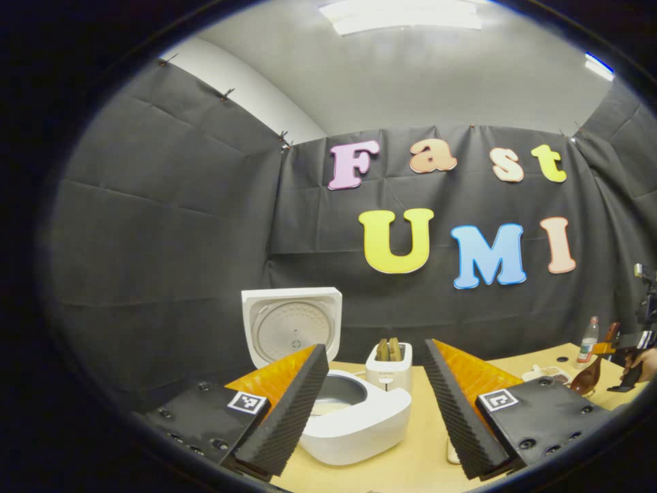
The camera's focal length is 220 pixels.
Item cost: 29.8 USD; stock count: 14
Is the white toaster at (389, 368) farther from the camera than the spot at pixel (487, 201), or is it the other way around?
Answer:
spot at pixel (487, 201)
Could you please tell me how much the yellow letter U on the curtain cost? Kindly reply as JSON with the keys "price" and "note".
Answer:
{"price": null, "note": "The price cannot be determined from the photo."}
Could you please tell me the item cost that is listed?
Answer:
29.8 USD
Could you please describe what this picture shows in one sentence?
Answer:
A wide-angle camera looks past two black and orange gripper fingers at a light wooden table holding white kitchen appliances, with a black curtain decorated with large letters behind it.
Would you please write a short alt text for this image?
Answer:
A fisheye view of two gripper fingers over a table with white appliances, in front of a dark curtain with colourful letters.
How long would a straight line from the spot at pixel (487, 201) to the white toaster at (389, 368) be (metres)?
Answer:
0.917
